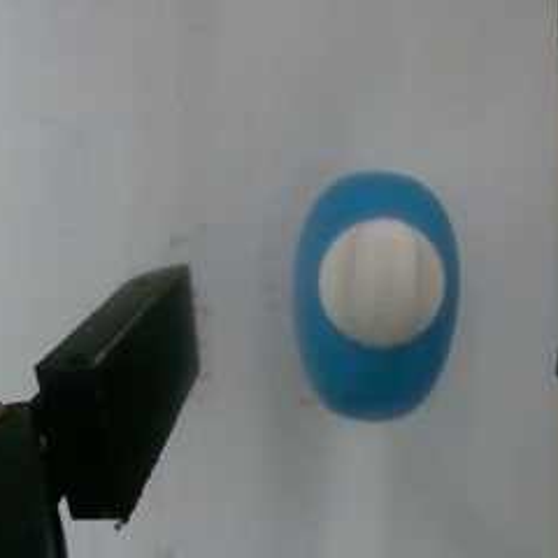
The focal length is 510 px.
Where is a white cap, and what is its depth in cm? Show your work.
Position in the image: (382, 282)
Opposite edges: (337, 327), (427, 237)
Size in the image = √((427 − 337)² + (327 − 237)²) = 127 px
Physical size ≈ 3.3 cm
Distance from the camera = focal length × physical size / size in the image = 510 × 3.3 / 127 = 13.3 cm
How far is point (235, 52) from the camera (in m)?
0.316
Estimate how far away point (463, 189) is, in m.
0.311
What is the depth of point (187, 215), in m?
0.319
